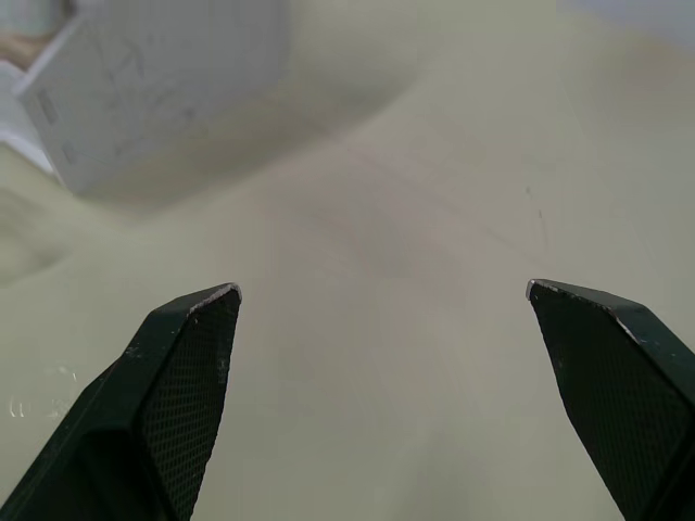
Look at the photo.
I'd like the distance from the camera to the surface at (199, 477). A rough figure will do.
About 7 cm from the camera.
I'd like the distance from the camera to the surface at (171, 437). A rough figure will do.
About 6 cm from the camera.
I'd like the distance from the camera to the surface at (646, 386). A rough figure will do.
About 6 cm from the camera.
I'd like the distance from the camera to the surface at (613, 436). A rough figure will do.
About 7 cm from the camera.
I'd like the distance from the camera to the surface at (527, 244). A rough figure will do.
About 27 cm from the camera.
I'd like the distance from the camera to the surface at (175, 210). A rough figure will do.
About 24 cm from the camera.
